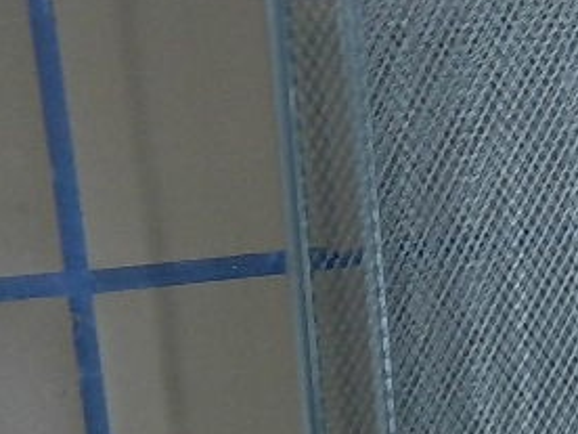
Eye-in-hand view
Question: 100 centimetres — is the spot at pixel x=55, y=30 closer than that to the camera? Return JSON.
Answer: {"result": true}

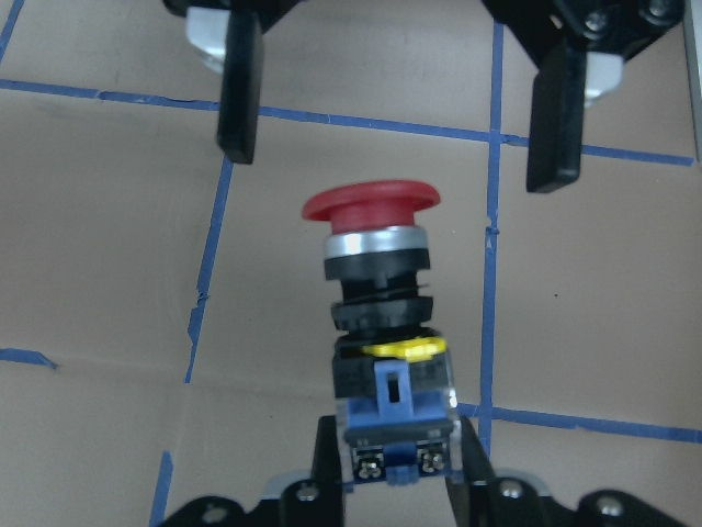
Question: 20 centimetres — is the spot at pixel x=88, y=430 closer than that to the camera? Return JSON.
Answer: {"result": false}

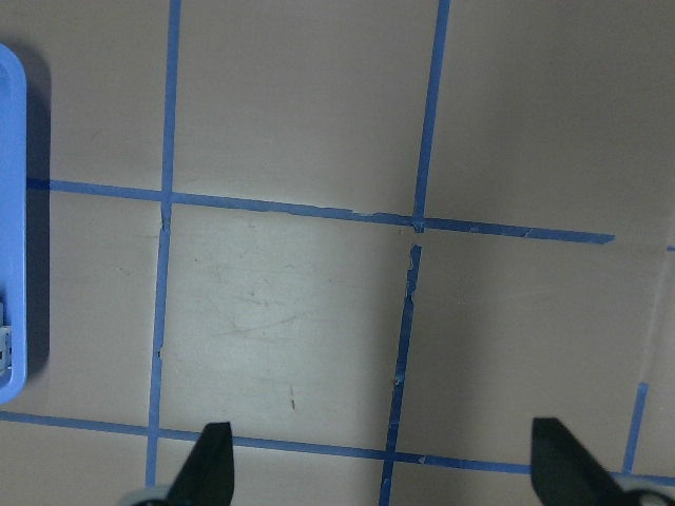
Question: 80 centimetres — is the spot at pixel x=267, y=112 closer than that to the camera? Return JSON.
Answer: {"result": true}

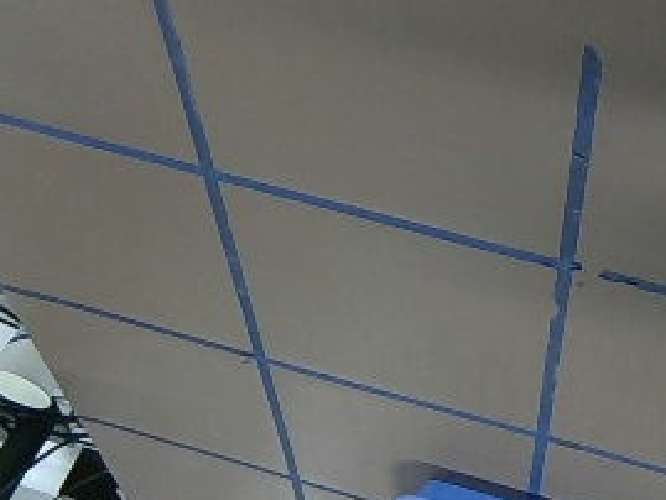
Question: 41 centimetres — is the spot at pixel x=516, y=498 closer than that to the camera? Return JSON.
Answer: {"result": false}

